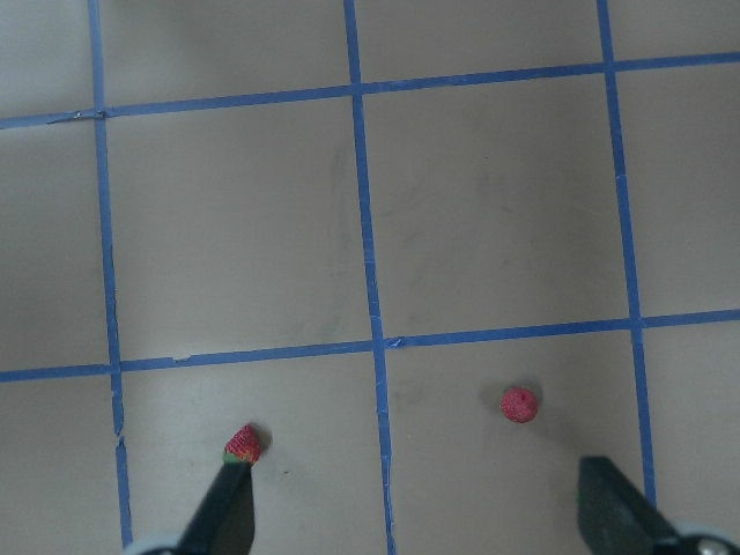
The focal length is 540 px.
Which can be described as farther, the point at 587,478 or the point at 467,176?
the point at 467,176

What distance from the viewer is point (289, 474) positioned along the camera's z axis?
492 mm

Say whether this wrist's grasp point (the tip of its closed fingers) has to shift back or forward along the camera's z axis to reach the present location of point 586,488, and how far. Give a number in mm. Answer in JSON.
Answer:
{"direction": "back", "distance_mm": 21}

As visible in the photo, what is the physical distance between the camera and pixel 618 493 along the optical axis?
0.124 meters

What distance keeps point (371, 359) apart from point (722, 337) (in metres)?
0.322

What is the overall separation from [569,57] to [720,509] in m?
0.439

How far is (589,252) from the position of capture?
49.4 cm

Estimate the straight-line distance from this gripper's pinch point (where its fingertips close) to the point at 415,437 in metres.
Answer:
0.344

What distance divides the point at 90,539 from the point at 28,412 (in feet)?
0.429

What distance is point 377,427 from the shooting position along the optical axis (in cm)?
49.3

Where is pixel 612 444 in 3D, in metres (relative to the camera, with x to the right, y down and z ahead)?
(0.220, 0.151, 0.490)

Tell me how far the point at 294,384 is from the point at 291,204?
167 millimetres

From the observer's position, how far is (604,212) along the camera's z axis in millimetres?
495

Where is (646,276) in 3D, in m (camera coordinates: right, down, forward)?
(0.253, -0.002, 0.493)

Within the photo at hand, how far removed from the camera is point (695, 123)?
0.496m

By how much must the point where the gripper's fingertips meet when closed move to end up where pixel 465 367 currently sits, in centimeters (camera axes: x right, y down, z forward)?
(7.4, 2.3, 33.3)

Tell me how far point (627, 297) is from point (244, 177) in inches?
14.58

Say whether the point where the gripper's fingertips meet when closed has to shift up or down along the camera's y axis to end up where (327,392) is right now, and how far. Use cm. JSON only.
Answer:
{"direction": "down", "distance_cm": 4.6}

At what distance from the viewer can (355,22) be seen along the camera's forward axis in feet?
1.648

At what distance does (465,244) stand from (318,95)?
19.5 cm

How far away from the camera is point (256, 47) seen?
1.650 ft

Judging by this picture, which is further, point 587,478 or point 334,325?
point 334,325

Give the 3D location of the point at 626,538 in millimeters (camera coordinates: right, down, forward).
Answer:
(56, 57, 118)

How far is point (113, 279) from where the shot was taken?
499mm
